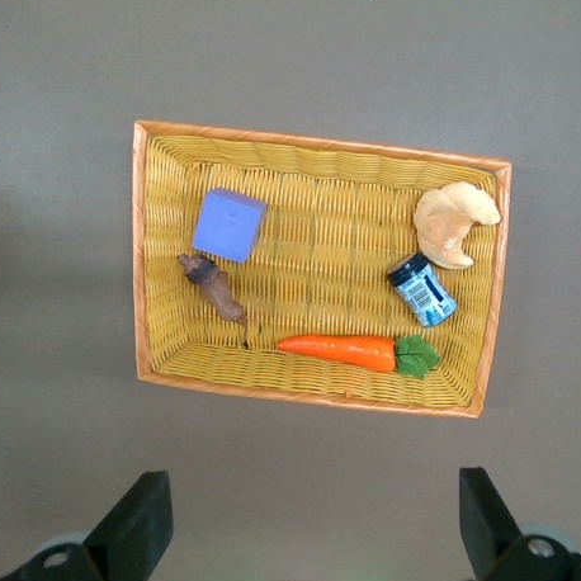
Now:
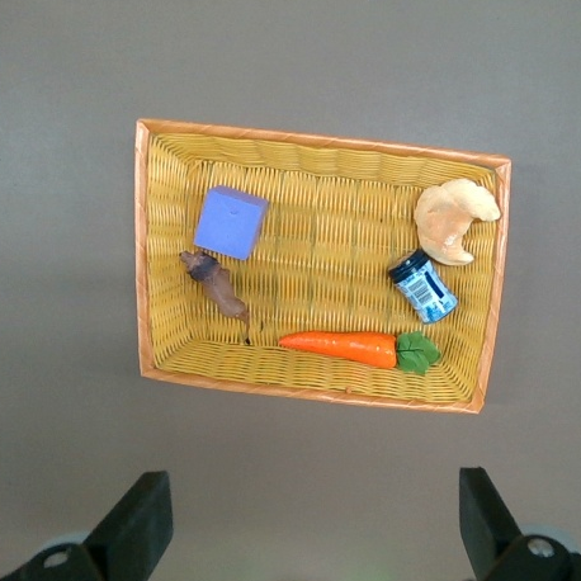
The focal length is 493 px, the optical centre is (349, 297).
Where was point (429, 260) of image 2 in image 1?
[428, 264]
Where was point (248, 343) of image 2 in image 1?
[245, 346]
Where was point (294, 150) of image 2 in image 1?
[293, 152]
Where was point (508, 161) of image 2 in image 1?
[508, 165]
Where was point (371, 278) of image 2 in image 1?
[370, 281]
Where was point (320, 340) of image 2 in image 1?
[318, 344]
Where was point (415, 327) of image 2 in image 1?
[414, 331]
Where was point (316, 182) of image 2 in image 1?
[315, 184]
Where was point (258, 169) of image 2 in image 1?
[256, 171]
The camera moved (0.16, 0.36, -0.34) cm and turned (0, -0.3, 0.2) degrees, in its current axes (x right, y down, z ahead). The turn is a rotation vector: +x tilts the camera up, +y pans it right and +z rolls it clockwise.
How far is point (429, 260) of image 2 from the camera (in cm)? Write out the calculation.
Same point in image 1: (428, 264)
Lens distortion: small
Corrected for the turn = (428, 264) rotated by (0, 0.3, -0.2) degrees = (431, 264)
Parallax in y = 264 - 260 = 4 px, too small to triangulate
Depth: about 55.7 cm
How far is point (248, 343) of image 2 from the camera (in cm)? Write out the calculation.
Same point in image 1: (245, 346)
Lens distortion: small
Corrected for the turn = (245, 346) rotated by (0, 0.3, -0.2) degrees = (248, 346)
Parallax in y = 346 - 343 = 3 px, too small to triangulate
Depth: about 59.8 cm
